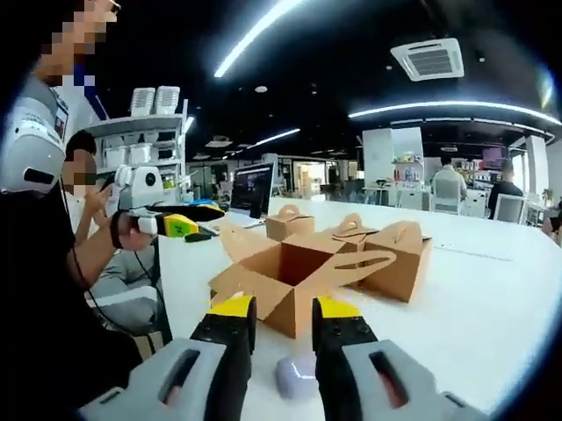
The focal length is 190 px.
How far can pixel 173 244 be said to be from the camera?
0.534 m

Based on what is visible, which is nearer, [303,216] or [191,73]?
[303,216]

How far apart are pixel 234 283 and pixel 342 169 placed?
521.6 centimetres

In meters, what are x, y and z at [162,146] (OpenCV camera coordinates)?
(-2.177, -1.166, 2.615)

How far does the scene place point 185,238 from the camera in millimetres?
556

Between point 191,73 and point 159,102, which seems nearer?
point 159,102

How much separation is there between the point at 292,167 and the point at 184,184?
3628 mm

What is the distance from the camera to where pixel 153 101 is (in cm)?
153.9

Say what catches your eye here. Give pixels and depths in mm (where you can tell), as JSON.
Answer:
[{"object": "closed boxes", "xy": [386, 254], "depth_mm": 168}, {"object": "opened box", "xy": [290, 281]}]

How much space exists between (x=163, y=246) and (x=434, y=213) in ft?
3.982

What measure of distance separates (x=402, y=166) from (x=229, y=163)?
15.668ft

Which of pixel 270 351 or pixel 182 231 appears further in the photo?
pixel 182 231

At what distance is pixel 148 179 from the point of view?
23.8 centimetres

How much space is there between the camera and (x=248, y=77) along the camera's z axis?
2339mm

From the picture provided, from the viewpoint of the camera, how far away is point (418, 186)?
115.36 inches

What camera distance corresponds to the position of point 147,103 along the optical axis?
56.76 inches

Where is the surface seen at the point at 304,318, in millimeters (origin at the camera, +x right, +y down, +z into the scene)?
(23, 127, 189)

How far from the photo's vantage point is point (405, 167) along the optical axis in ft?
10.517
